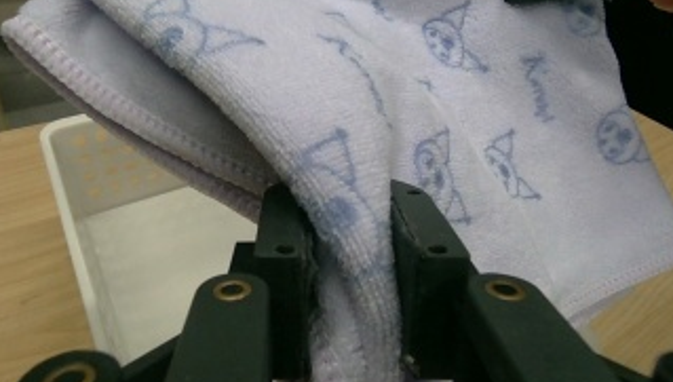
Relative to the camera, is the surface at (x=490, y=264) farther off than the surface at (x=361, y=161)? Answer in JSON.
Answer: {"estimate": true}
Relative to the camera, is the surface at (x=77, y=119) farther off than the surface at (x=133, y=70)? Answer in JSON.
Answer: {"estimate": true}
Give the pixel coordinates of the fabric. Answer in JSON.
Answer: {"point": [355, 224]}
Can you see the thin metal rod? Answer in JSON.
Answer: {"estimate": false}
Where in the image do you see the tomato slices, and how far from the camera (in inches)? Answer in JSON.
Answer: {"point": null, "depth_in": null}
